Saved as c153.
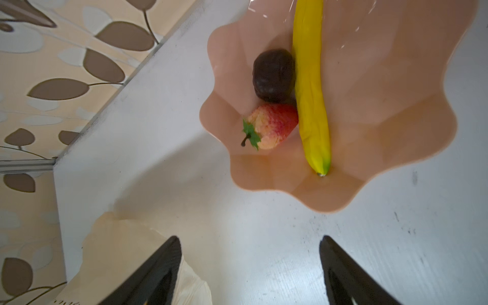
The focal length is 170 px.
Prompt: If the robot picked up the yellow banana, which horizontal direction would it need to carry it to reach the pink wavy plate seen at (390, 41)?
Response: right

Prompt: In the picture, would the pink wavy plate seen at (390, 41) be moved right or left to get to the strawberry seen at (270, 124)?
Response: left

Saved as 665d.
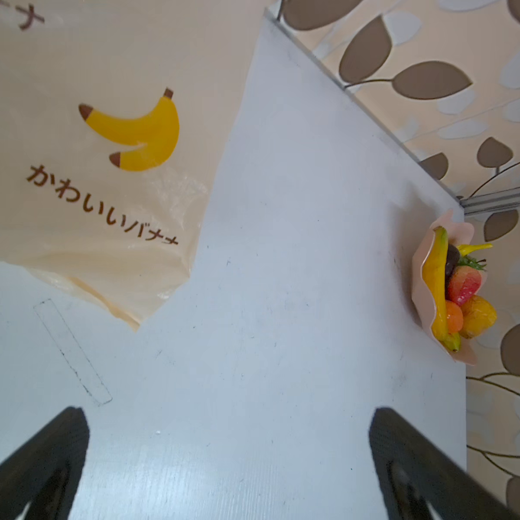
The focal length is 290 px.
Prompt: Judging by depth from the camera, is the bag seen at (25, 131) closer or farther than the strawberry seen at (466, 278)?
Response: closer

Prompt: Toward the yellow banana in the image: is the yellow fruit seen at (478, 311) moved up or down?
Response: up

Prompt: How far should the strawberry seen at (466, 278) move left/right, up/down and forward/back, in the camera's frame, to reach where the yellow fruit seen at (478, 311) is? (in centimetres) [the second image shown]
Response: 2.2 cm right, then 5.3 cm down, then 0.1 cm forward

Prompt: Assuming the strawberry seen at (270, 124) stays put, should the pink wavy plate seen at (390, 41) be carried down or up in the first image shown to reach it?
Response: down

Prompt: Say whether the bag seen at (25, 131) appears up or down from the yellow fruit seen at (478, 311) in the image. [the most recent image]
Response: up

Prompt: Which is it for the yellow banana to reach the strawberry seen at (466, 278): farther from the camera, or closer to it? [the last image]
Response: farther

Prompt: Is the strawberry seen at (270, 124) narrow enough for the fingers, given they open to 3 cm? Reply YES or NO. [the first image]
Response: NO

